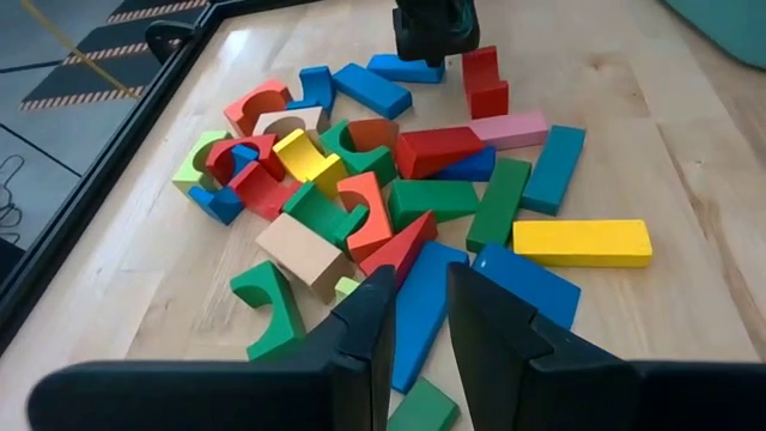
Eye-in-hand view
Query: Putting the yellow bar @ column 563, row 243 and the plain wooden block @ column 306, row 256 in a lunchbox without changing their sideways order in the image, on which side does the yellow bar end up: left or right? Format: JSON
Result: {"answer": "right"}
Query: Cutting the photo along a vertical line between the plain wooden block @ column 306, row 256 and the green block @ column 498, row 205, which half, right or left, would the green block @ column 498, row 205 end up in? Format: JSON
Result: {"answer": "right"}
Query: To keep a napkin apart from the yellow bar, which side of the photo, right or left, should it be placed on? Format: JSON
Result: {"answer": "left"}
